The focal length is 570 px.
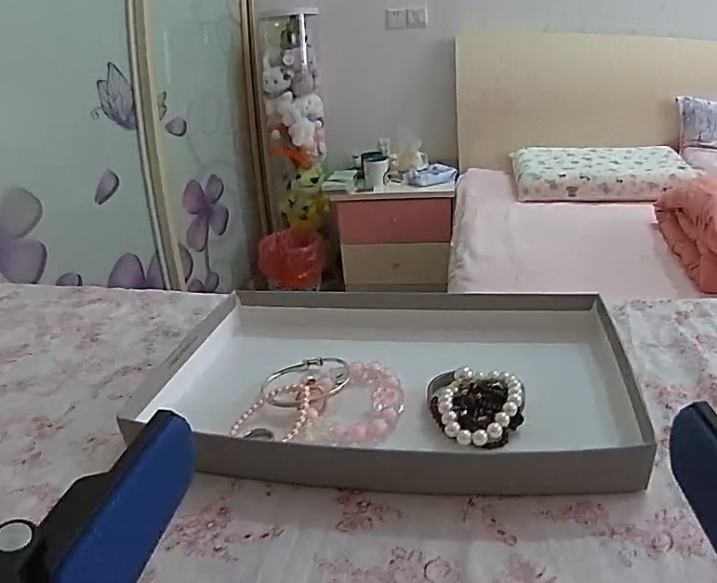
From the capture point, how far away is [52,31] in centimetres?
119.9

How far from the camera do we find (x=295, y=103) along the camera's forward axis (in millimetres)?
2217

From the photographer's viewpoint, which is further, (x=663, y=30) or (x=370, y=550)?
(x=663, y=30)

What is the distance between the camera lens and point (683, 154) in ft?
6.432

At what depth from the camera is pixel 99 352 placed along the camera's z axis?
50.4 centimetres

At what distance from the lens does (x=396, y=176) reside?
88.02 inches

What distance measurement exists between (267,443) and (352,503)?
59mm

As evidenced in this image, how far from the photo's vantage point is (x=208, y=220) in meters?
2.098

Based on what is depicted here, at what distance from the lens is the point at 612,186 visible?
5.853 ft

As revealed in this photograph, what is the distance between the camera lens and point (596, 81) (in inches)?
81.26

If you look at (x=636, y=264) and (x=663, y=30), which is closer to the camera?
(x=636, y=264)

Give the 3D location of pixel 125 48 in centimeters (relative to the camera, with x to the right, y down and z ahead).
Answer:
(-72.3, -70.5, 151.6)

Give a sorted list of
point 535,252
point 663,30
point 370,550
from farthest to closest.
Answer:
point 663,30, point 535,252, point 370,550

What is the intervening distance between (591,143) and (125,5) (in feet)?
5.990

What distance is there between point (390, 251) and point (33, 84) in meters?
1.433

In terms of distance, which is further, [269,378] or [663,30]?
[663,30]

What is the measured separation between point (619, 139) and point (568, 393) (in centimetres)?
207.9

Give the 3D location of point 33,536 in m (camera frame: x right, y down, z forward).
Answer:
(-0.050, 0.037, 0.071)

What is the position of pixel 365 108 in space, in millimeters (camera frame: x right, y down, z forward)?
(22, -781, 2374)

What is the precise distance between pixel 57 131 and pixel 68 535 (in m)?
1.471

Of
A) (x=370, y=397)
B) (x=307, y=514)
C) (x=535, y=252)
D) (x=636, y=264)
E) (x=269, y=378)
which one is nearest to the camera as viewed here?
(x=307, y=514)

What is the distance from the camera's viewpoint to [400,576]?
260mm

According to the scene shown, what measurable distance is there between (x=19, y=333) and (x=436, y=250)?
1.761 meters
